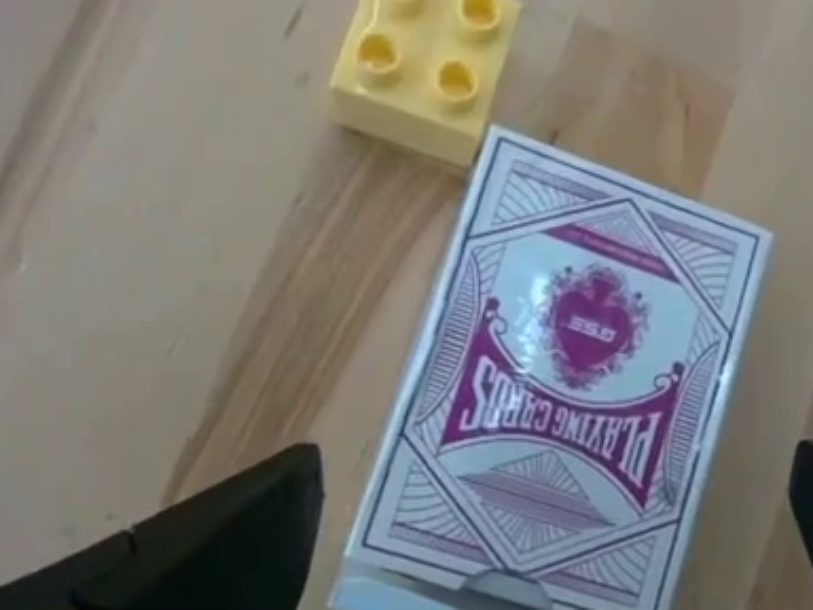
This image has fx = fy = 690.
How far ahead of the fingertips, along the gripper's axis, is the playing-card box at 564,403?
(a) 0.3 cm (b) 2.7 cm (c) 0.6 cm (d) 1.2 cm
(b) 2.7 cm
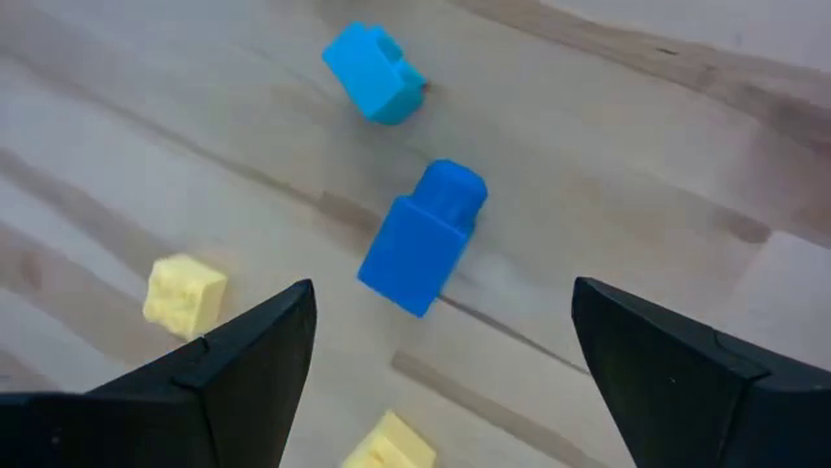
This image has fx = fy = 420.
How far ahead of the fingertips, along the gripper's axis, is the dark blue block at 421,237?
(a) 5.4 cm (b) 9.8 cm
(a) 5.4 cm
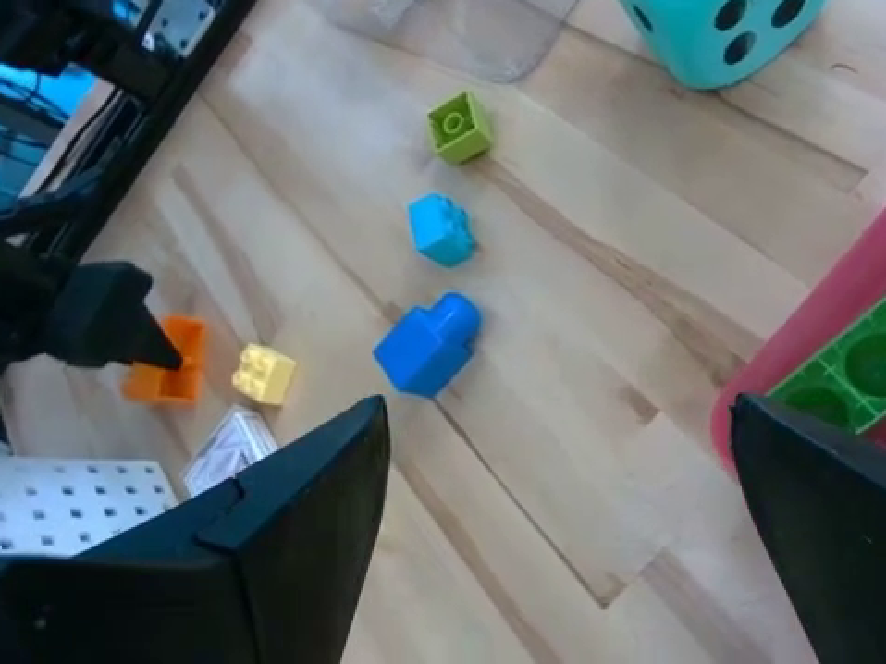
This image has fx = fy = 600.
How far ahead of the fingertips, along the gripper's axis, is the light blue block at 441,228?
(a) 24.1 cm (b) 11.1 cm
(a) 24.1 cm
